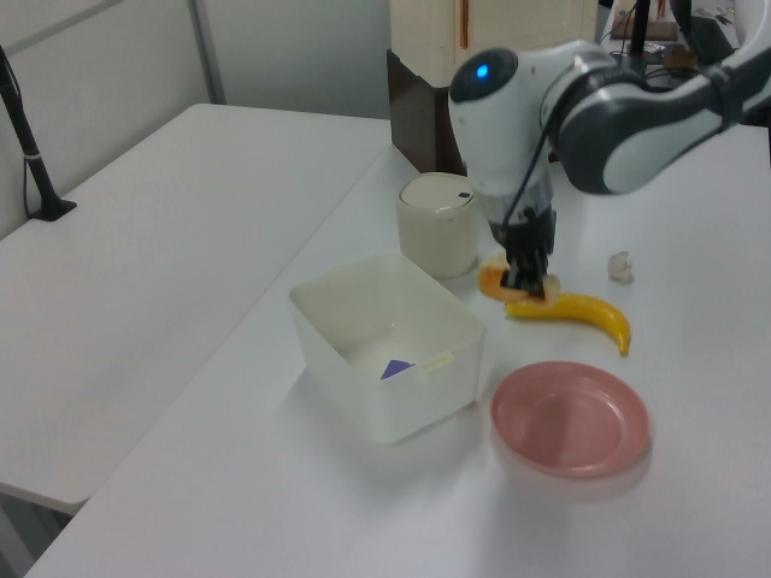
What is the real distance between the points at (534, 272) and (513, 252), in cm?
6.3
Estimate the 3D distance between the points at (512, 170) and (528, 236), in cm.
10.8
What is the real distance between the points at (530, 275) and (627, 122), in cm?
29.7
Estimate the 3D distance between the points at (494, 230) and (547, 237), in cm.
6.2
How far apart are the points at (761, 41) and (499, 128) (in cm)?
24.5
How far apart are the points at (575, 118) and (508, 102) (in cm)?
6.3
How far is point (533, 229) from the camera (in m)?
0.829
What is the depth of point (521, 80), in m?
0.692
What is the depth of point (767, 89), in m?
0.681
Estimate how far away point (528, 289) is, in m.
0.896
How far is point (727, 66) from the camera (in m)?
0.665
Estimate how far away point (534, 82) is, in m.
0.707
